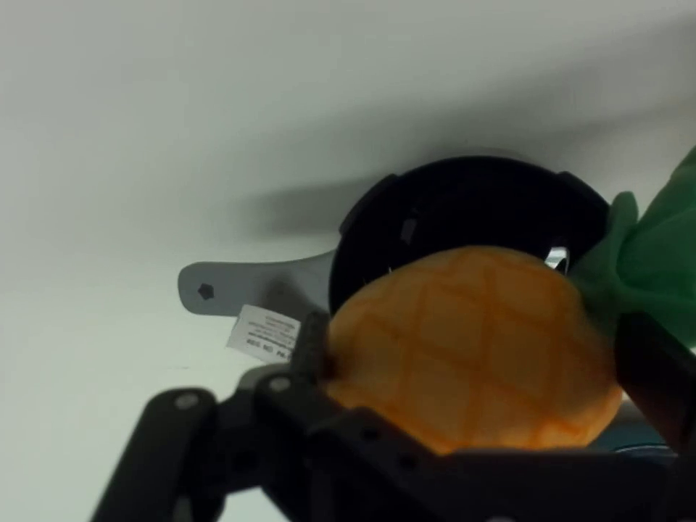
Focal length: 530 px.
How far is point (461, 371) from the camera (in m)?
0.140
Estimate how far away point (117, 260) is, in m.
0.307
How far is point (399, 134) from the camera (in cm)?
27.4
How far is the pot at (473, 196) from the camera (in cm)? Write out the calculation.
Actual size ≈ 9.4 cm
Edges: (337, 246), (597, 195)
Size in pixels = √((597 - 337)² + (246 - 195)²) = 265 px
Depth = focal length · actual size / size in pixels = 530 · 9.4 / 265 = 18.8 cm
